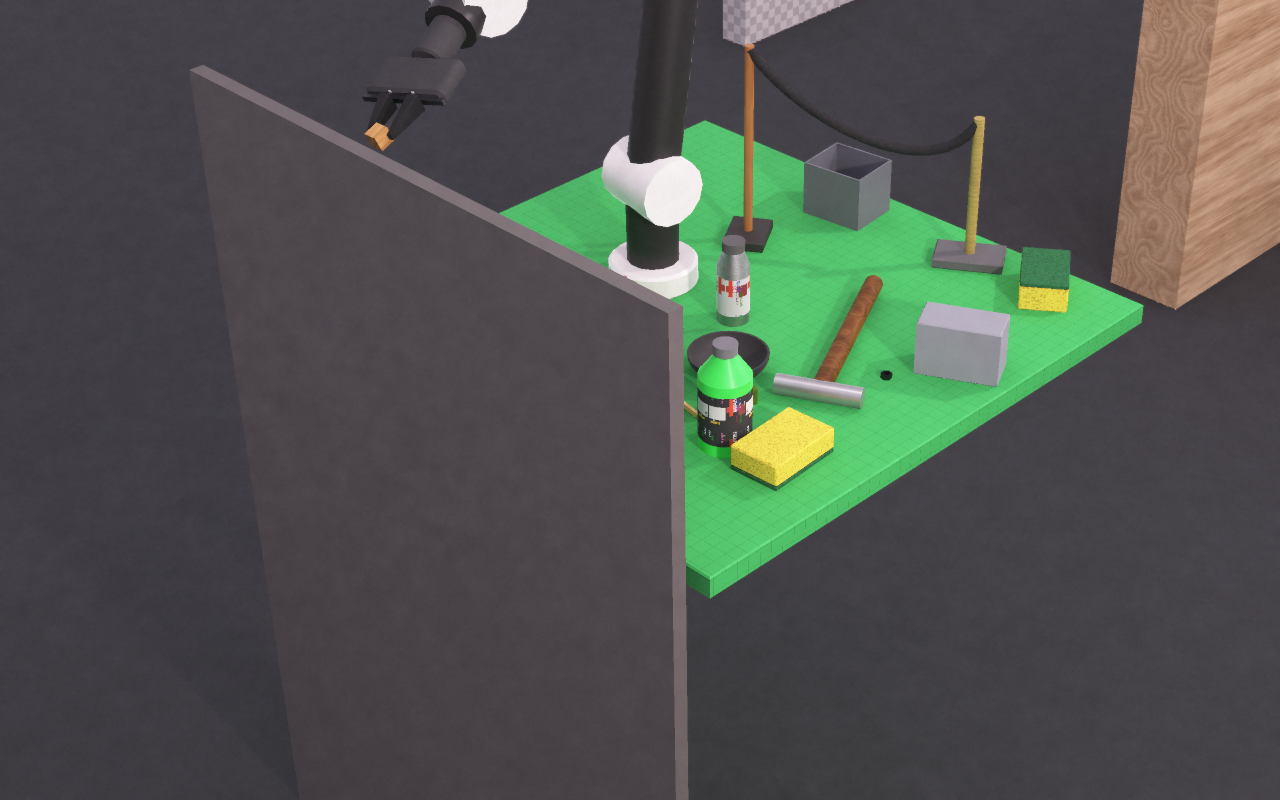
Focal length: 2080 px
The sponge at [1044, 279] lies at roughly 270 centimetres from the camera.
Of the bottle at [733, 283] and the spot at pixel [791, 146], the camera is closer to the bottle at [733, 283].
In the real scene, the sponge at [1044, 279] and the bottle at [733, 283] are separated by 41 centimetres, point to point.
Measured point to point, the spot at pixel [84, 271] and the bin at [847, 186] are 226 centimetres apart.
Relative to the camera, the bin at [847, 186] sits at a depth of 288 centimetres.
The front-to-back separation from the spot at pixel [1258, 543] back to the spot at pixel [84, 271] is 90 centimetres.
